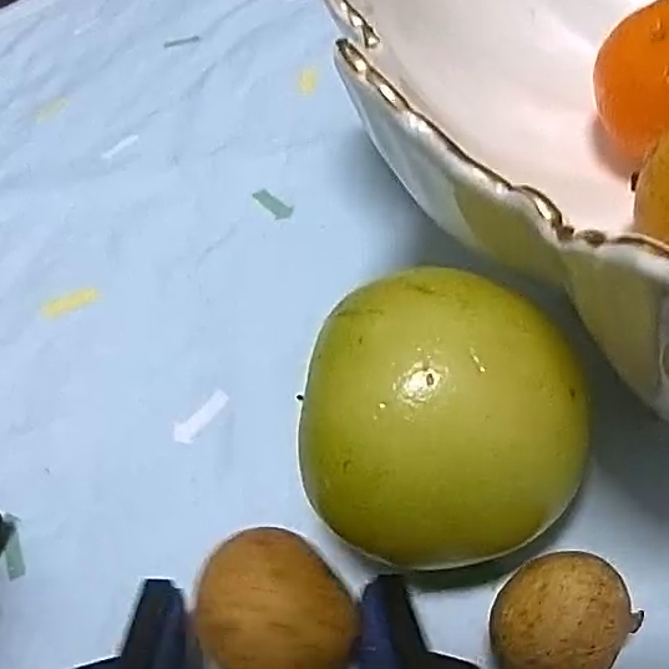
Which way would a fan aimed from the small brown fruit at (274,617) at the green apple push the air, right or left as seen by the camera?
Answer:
right
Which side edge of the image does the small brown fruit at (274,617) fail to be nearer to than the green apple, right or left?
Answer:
right
